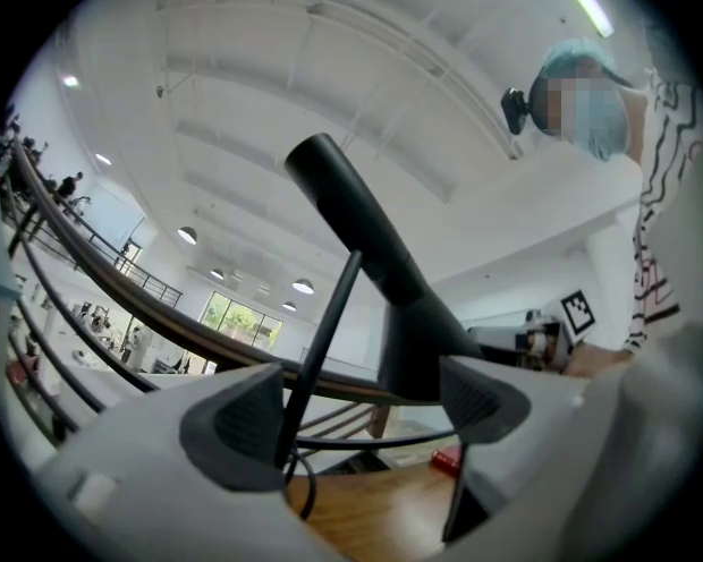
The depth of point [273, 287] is 20.1 feet.
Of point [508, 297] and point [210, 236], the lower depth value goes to point [508, 297].
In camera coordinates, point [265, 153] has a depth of 8.5 feet.
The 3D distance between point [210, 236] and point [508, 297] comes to 26.4 feet.
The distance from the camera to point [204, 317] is 16.7 feet.
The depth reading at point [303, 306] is 20.9 feet.
